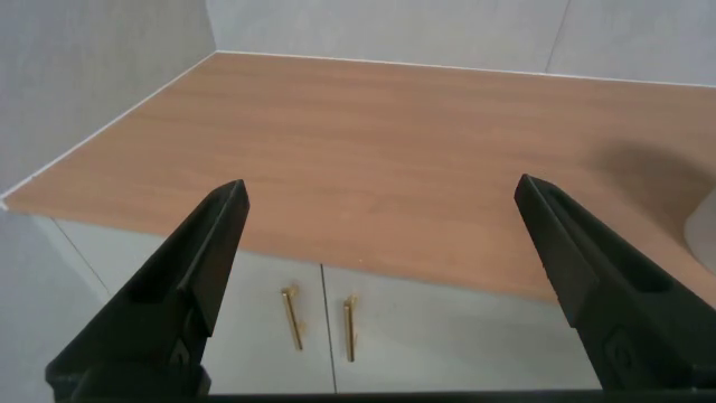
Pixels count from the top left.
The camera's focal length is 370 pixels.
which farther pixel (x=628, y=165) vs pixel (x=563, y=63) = Pixel (x=563, y=63).
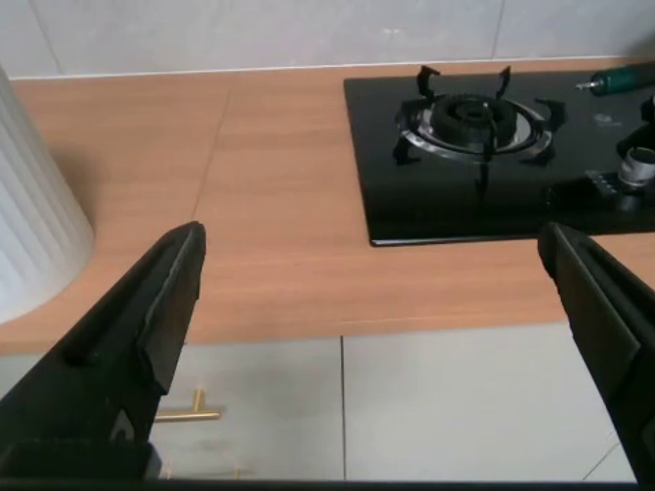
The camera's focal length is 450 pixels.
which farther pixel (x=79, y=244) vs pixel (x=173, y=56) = Pixel (x=173, y=56).
